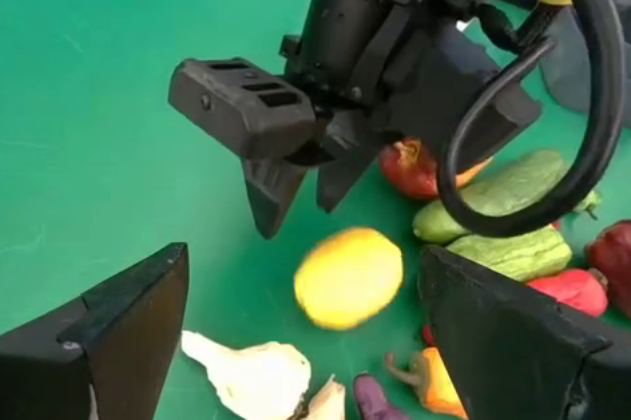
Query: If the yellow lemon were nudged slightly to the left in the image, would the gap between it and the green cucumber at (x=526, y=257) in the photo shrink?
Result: No.
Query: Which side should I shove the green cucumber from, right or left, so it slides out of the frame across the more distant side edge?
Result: Right.
